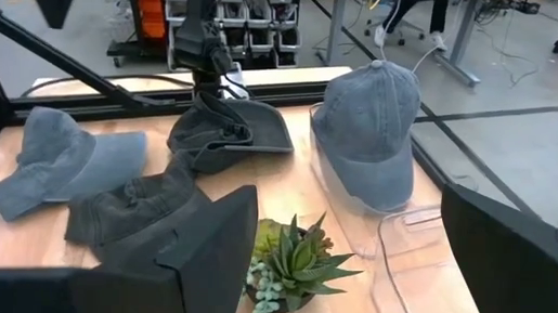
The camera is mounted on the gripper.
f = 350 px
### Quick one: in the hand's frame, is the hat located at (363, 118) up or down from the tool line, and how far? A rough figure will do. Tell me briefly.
It's 8 centimetres down in the gripper's frame.

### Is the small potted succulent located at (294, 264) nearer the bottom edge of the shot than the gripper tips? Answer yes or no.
Yes.

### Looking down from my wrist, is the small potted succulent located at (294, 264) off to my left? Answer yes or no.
yes

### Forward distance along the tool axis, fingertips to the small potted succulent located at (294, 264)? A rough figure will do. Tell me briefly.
19 centimetres more.

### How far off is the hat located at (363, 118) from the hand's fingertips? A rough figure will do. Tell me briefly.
Looks like 37 centimetres.

